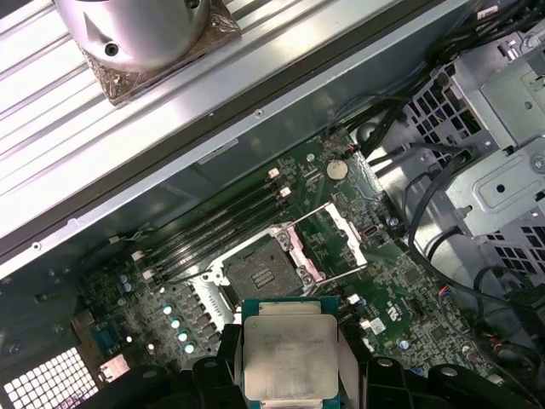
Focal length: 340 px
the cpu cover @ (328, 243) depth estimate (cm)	32
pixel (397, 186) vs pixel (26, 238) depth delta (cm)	16
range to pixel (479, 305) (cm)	31
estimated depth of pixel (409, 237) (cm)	30
